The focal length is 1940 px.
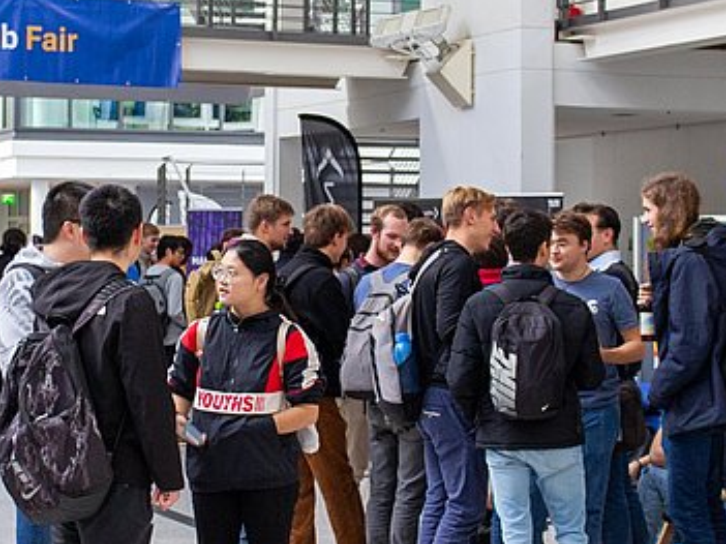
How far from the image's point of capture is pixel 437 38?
18428mm

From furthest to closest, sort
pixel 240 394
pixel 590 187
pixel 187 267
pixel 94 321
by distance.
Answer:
pixel 590 187
pixel 187 267
pixel 240 394
pixel 94 321

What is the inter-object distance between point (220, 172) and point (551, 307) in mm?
36338

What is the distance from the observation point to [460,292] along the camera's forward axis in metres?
8.08

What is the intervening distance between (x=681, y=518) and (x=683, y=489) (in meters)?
0.12

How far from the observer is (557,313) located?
7521 mm

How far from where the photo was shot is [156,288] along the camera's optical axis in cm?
1486

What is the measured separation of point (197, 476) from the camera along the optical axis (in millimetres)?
6479

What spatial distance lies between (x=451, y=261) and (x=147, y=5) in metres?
10.6

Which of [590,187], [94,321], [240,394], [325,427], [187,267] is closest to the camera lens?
[94,321]

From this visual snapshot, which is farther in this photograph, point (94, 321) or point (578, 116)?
point (578, 116)

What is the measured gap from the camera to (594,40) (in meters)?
17.9

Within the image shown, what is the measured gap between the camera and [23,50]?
59.0 ft

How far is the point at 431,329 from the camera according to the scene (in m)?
8.22

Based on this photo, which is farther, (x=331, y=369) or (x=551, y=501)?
(x=331, y=369)

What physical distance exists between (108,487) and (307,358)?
4.29 feet

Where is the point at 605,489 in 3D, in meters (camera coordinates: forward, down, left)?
(8.42, 0.94, -1.04)

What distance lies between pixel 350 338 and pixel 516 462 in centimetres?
148

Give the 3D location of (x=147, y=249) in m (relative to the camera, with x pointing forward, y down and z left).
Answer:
(17.46, -0.21, 1.95)

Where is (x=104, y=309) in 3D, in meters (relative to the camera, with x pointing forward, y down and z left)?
(5.53, 0.11, 0.74)

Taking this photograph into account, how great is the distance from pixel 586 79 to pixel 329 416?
9.54 metres

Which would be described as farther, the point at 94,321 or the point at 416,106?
the point at 416,106

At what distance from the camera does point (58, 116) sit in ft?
137
